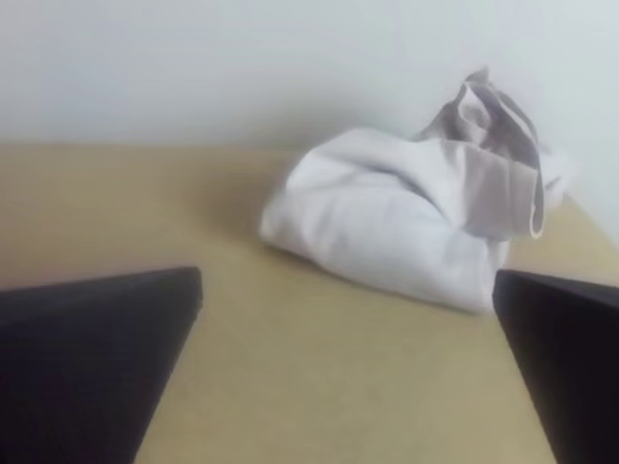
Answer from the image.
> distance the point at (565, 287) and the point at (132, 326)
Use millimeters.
79 millimeters
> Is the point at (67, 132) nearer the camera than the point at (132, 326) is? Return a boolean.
False
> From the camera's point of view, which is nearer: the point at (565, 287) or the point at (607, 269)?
The point at (565, 287)
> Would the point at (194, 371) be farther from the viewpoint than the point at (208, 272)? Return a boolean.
False
